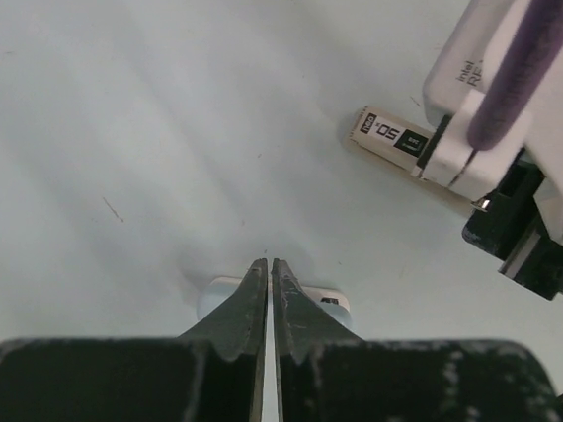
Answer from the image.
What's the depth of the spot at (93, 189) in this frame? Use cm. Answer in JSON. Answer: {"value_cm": 29.1}
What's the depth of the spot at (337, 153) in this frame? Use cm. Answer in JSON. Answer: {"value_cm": 27.1}
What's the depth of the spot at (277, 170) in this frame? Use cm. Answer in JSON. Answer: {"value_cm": 27.7}
